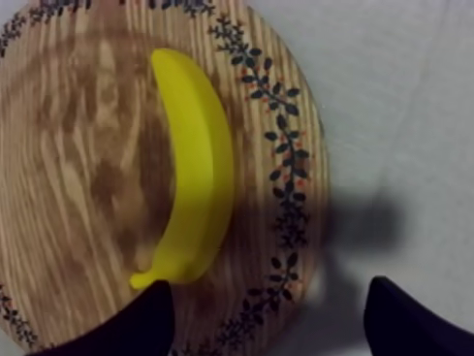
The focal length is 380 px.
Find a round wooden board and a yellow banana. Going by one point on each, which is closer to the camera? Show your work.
Round wooden board: pixel (52, 194), depth ≈ 25.3 cm
Yellow banana: pixel (194, 175), depth ≈ 21.0 cm
Depths: 21.0 < 25.3
Closer: yellow banana
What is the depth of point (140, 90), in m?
0.243
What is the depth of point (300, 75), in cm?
22.5
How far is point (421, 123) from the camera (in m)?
0.223
